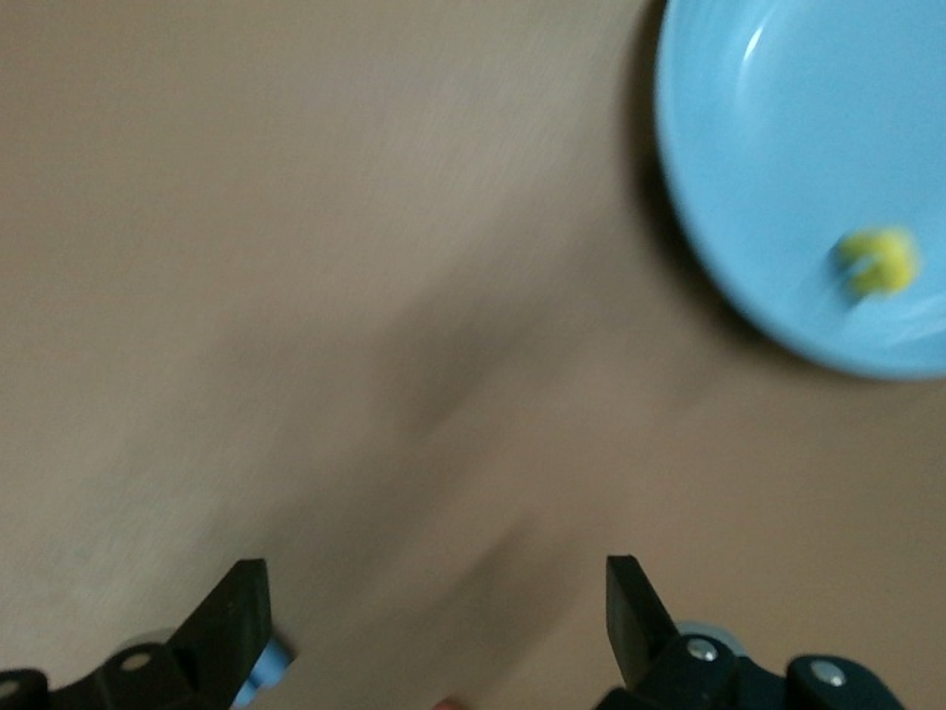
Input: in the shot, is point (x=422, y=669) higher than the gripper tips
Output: no
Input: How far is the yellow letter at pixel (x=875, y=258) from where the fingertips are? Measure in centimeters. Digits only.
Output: 18.3
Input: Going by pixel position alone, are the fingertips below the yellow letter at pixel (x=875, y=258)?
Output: yes
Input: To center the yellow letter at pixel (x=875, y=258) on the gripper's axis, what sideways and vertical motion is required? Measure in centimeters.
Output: right: 15.2 / up: 9.0
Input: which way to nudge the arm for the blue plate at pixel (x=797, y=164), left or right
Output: right
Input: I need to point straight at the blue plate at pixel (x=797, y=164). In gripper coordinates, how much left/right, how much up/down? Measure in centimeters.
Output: right: 13.1 / up: 12.5
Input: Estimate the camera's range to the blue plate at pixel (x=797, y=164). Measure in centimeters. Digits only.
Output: 21.2
